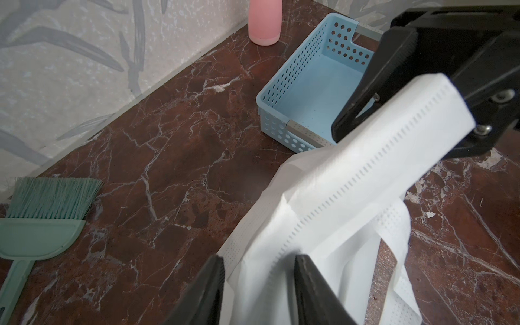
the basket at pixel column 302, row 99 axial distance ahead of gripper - 35 cm
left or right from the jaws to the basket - right
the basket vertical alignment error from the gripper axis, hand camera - 2 cm up
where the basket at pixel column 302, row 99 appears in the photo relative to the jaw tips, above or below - above
